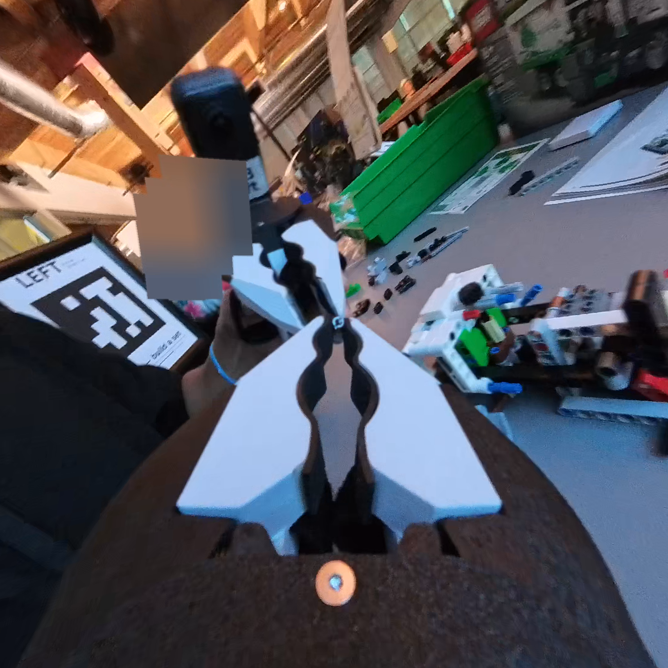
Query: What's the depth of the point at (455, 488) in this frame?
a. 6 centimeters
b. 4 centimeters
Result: a. 6 centimeters
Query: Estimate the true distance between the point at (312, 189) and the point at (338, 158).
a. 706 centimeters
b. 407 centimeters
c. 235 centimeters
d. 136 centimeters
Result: d. 136 centimeters
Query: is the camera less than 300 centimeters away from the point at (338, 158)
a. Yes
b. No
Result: a. Yes
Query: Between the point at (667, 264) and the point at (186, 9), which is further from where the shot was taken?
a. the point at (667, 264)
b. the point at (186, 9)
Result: b. the point at (186, 9)
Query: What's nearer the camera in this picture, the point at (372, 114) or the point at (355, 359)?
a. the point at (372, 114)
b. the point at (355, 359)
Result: b. the point at (355, 359)
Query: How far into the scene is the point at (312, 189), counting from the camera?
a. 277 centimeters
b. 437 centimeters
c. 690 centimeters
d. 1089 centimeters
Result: a. 277 centimeters
